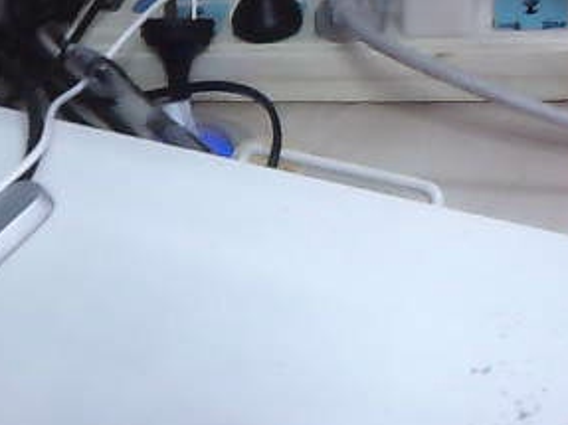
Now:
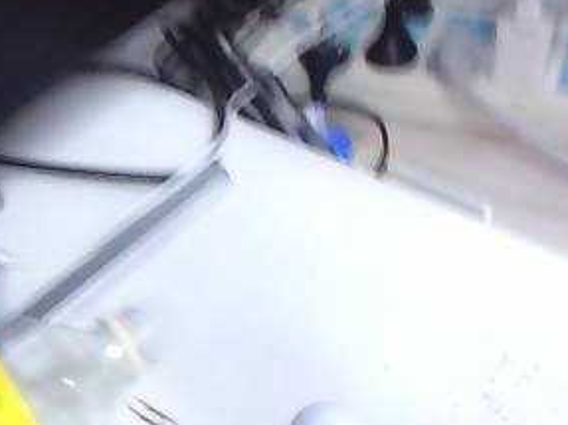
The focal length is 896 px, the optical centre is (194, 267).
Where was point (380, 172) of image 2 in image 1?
[275, 165]
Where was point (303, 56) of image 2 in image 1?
[152, 37]
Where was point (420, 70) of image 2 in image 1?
[308, 32]
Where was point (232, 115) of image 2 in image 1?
[54, 115]
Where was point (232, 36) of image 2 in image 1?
[61, 36]
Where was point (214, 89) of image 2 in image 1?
[29, 90]
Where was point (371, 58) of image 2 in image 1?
[241, 28]
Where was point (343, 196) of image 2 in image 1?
[222, 198]
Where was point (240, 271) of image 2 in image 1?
[74, 333]
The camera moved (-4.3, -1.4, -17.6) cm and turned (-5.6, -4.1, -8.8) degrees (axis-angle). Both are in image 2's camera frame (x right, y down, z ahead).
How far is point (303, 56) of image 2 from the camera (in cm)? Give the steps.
Match in image 1: (152, 37)
Lens distortion: small
Corrected for the turn = (152, 37) rotated by (5.6, 4.1, 8.8) degrees = (259, -58)
Disparity in y = -58 - 56 = -114 px
Pixels from centre = -58 - 267 = -325 px
Depth = (focal length × move down - pixels from centre × move ahead) / disparity = (896 × (-1.4) - (-325) × (-17.6)) / (-114) = (-1254.4 - 5720) / (-114) = -6974.4 / (-114) = 61.2 cm
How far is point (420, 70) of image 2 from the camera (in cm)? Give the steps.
Match in image 1: (308, 32)
Lens distortion: small
Corrected for the turn = (308, 32) rotated by (5.6, 4.1, 8.8) degrees = (421, -41)
Disparity in y = -41 - 70 = -111 px
Pixels from centre = -41 - 267 = -308 px
Depth = (focal length × move down - pixels from centre × move ahead) / disparity = (896 × (-1.4) - (-308) × (-17.6)) / (-111) = (-1254.4 - 5420.8) / (-111) = -6675.2 / (-111) = 60.1 cm
